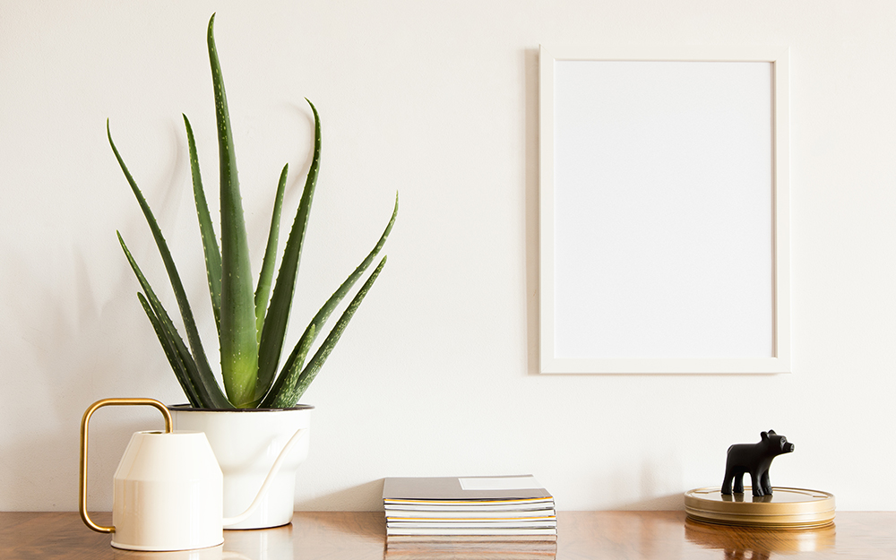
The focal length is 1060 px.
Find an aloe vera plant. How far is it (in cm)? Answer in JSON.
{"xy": [238, 291], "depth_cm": 128.0}
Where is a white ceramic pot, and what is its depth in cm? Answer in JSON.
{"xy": [253, 455], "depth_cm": 127.8}
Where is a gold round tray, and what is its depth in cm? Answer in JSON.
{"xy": [762, 508], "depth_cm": 130.4}
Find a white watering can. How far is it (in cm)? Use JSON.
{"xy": [167, 486], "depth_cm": 115.4}
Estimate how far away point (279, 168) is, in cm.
146.4
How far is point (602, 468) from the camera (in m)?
1.454
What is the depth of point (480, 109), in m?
1.473
